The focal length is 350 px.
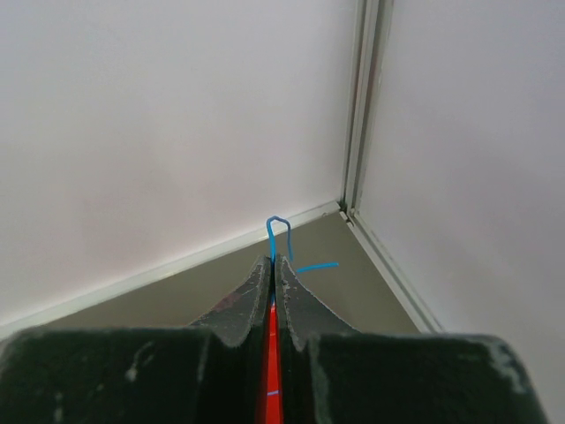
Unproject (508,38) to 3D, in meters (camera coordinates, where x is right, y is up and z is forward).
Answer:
(0.201, 0.157, 0.304)

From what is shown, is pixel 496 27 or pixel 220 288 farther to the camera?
pixel 220 288

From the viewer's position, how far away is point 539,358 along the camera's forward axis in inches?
15.12

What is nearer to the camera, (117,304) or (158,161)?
(158,161)

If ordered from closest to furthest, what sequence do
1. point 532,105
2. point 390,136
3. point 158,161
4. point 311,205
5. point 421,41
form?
point 532,105
point 421,41
point 158,161
point 390,136
point 311,205

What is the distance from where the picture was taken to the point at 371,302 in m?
0.56

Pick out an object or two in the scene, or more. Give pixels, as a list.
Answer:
- thin blue cable (271,237)

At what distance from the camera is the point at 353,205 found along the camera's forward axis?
0.70 metres

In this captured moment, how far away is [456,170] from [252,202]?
337mm

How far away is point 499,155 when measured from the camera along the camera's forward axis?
35.1cm

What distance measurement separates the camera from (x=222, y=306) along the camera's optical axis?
0.09 m

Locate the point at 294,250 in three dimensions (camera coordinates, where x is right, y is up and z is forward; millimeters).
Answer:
(22, -65, 637)

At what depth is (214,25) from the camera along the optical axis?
38.4 cm

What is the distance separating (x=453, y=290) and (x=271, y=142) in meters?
0.35

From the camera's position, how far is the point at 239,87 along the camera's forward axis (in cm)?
45.2

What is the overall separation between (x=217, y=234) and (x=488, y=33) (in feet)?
1.62

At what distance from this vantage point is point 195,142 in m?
0.48

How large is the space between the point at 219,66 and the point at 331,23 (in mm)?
154
